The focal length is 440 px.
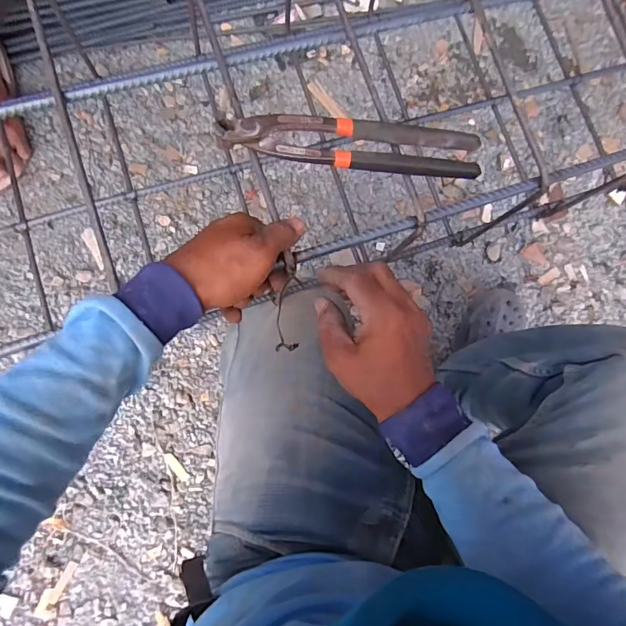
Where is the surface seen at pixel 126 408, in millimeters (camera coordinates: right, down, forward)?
(-304, 156, 710)

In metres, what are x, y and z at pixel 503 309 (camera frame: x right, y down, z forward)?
(0.321, -0.007, 0.735)

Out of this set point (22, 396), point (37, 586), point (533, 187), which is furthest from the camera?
point (37, 586)

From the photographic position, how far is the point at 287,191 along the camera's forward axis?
787 mm

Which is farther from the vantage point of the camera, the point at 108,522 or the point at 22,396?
the point at 108,522

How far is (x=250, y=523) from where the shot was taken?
0.433 m

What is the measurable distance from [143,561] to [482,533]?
1.972ft

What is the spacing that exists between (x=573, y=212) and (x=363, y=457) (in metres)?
0.676

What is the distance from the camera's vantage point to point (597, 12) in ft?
2.840

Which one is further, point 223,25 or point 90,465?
point 223,25

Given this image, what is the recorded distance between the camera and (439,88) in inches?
32.86

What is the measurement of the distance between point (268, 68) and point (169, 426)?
66.5 cm

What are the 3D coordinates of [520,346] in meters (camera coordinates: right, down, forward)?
(0.278, 0.045, 0.585)

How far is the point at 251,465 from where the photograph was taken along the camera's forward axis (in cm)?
45.6

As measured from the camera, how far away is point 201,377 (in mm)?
736

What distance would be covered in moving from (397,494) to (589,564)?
181mm

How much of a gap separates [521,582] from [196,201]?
695 mm

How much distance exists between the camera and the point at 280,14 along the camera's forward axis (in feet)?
2.653

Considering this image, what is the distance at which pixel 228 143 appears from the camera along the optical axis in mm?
353

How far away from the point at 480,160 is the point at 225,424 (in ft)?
2.226

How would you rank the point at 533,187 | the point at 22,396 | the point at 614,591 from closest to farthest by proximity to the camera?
1. the point at 22,396
2. the point at 614,591
3. the point at 533,187

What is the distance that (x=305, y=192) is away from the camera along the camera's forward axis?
79.0cm

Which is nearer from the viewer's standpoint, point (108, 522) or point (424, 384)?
point (424, 384)
